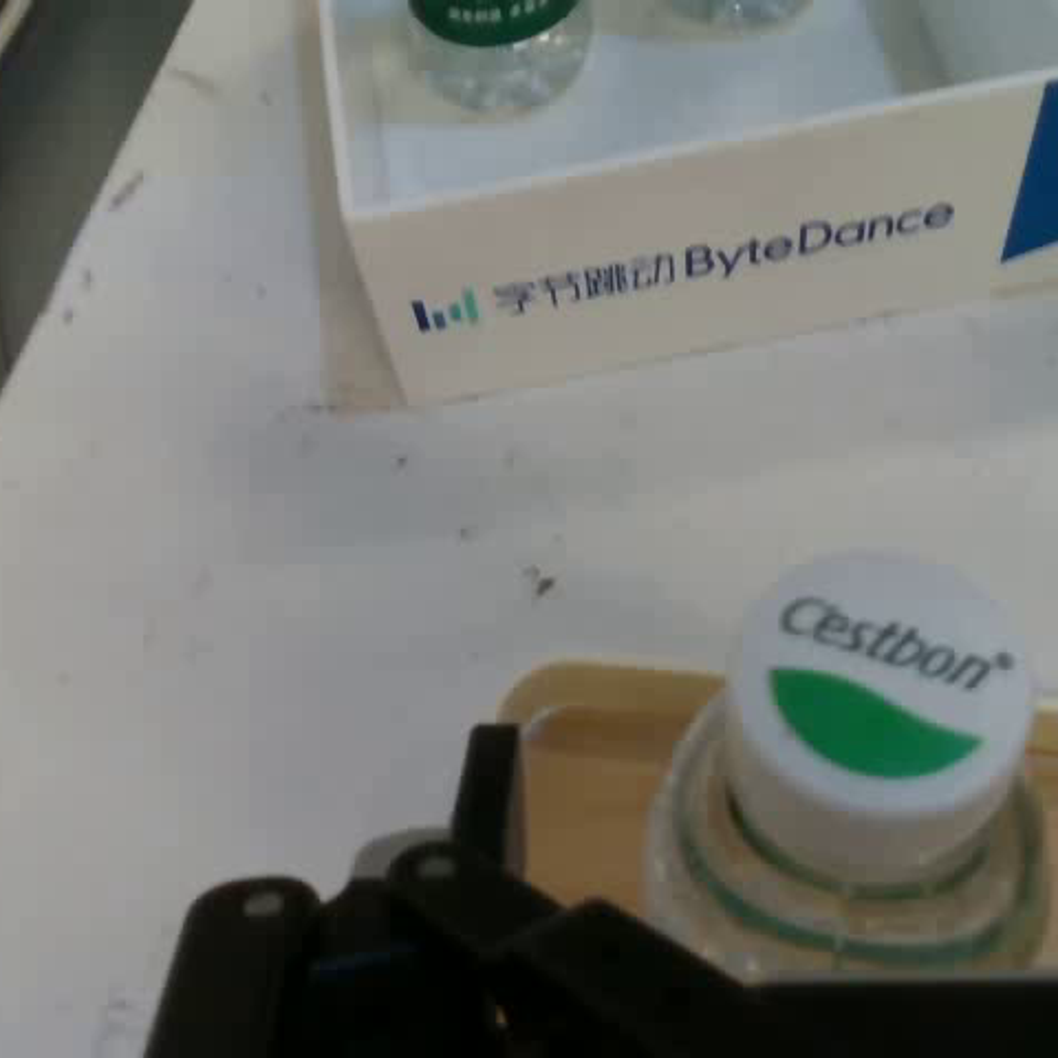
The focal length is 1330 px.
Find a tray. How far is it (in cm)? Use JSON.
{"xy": [602, 726], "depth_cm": 34.2}
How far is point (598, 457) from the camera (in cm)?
38.5
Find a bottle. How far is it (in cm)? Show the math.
Pixel: (494, 56)
Opposite edges: (413, 56), (585, 56)
Size in pixels = 585 - 413 = 172 px
Physical size ≈ 5.8 cm
Depth = focal length × physical size / size in pixels = 1330 × 5.8 / 172 = 44.8 cm
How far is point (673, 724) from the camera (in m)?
0.339
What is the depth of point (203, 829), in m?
0.343
